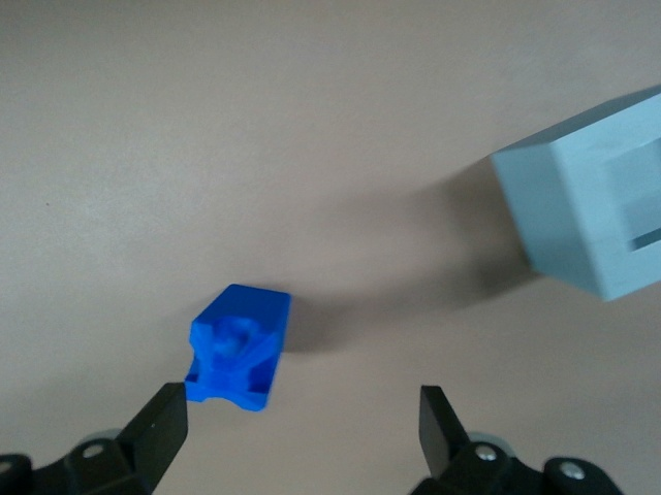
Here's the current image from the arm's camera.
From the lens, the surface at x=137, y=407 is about 29.8 cm away.
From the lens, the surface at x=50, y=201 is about 27.3 cm away.
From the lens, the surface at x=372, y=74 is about 26.4 cm away.
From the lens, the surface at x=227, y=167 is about 27.2 cm away.
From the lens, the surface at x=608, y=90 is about 26.8 cm away.
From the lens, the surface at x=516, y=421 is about 30.5 cm away.
